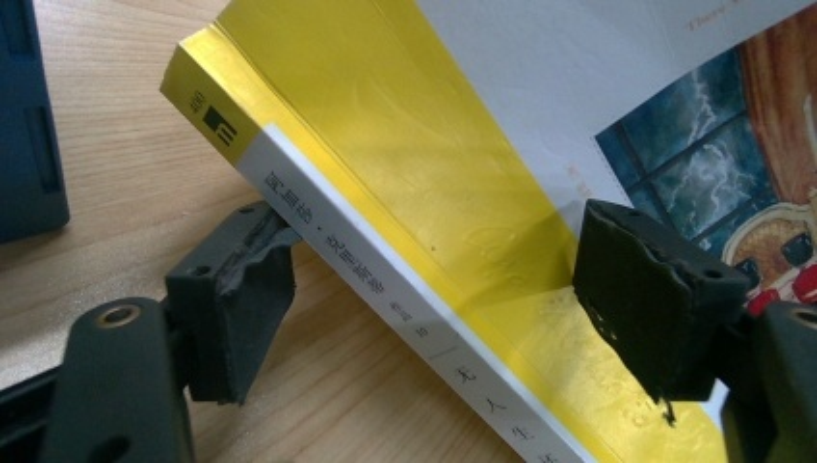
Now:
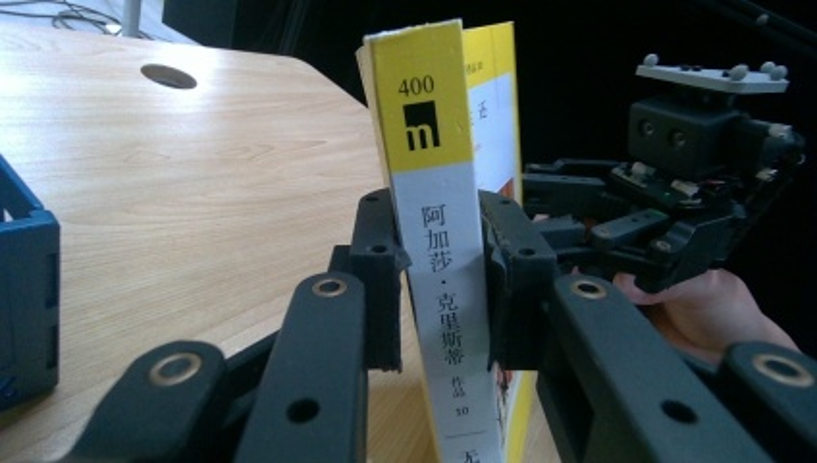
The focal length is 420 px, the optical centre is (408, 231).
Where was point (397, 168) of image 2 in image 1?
moved
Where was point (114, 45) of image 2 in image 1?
out of view
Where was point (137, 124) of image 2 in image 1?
out of view
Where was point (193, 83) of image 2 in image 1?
out of view
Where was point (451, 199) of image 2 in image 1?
moved
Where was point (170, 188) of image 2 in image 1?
out of view
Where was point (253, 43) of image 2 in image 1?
out of view
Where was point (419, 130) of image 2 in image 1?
moved
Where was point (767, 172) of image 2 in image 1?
moved
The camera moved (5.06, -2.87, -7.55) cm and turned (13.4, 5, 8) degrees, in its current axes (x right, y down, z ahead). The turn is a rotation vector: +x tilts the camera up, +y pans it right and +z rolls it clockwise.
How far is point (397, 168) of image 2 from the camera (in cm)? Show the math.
Match in image 1: it moved, so can't triangulate
Depth by eye ~ 8.1 cm
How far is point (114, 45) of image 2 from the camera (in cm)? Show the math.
Match in image 1: out of view, so can't triangulate
Depth by eye ~ 41.6 cm
